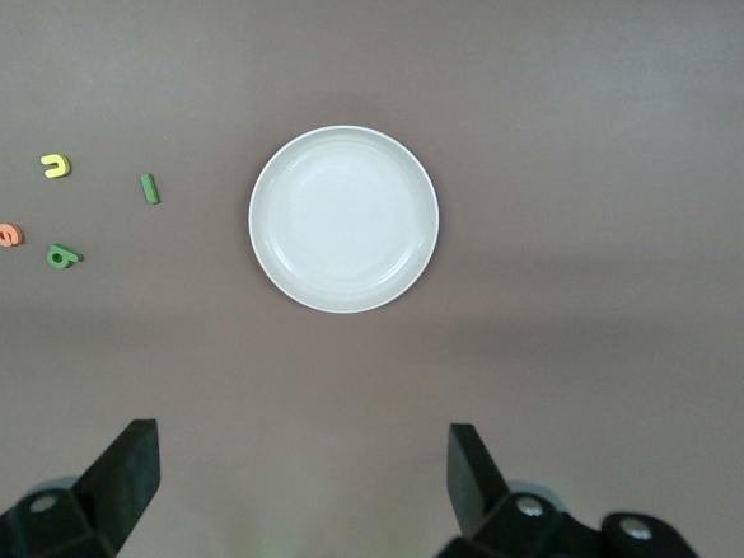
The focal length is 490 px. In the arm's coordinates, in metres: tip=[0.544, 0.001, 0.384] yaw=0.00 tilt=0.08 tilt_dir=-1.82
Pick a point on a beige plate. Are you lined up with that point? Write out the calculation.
Beige plate: at (344, 219)
Going straight down, the gripper lands at: (333, 241)
Gap right in the picture: about 0.012 m
Gap up in the picture: about 0.024 m
Picture right, in the arm's axes = (cos(yaw), sin(yaw)) = (cos(0.00), sin(0.00)) = (1.000, 0.000)
Picture up, in the arm's axes = (-sin(yaw), cos(yaw)) = (0.000, 1.000)
Move = gap right * picture right + gap up * picture up = 0.012 * (1.000, 0.000) + 0.024 * (0.000, 1.000) = (0.012, 0.024) m
Target = tip + move = (0.544, 0.001) + (0.012, 0.024) = (0.556, 0.025) m
Distance to move = sqrt(0.012^2 + 0.024^2) = 0.027 m
Lined up (within 0.02 m)? 0.027 >= 0.02, so no
